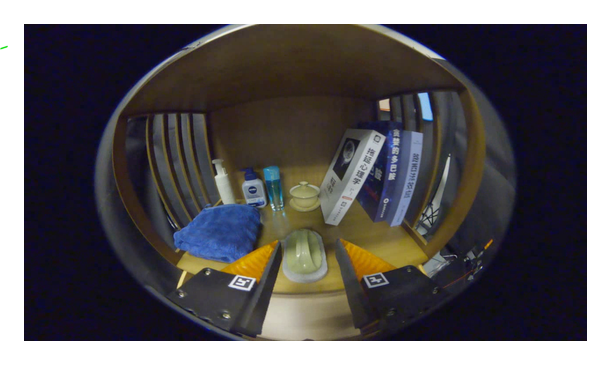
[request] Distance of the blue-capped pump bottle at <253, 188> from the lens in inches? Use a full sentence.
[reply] The depth of the blue-capped pump bottle at <253, 188> is 14.9 inches.
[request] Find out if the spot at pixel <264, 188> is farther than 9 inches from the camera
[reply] yep
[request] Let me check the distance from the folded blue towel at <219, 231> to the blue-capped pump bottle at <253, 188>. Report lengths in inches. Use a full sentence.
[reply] In the real scene, the folded blue towel at <219, 231> and the blue-capped pump bottle at <253, 188> are separated by 7.0 inches, point to point.
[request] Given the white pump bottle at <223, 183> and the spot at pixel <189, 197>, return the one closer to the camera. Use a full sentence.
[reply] In the depth comparison of the white pump bottle at <223, 183> and the spot at pixel <189, 197>, the closer one is the white pump bottle at <223, 183>.
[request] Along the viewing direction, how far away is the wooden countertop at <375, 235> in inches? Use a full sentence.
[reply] The wooden countertop at <375, 235> is at a depth of 11.0 inches.
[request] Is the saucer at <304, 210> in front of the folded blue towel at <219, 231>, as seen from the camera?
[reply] nope
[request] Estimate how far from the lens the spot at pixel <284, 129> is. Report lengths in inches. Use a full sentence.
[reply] From where the picture was taken, the spot at pixel <284, 129> is about 14.8 inches away.
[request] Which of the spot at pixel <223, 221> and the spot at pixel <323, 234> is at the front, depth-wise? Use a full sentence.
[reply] In the depth comparison of the spot at pixel <223, 221> and the spot at pixel <323, 234>, the closer one is the spot at pixel <223, 221>.
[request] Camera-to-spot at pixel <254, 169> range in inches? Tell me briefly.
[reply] The spot at pixel <254, 169> sits 16.8 inches from the camera.
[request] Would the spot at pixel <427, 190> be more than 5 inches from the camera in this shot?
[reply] yep
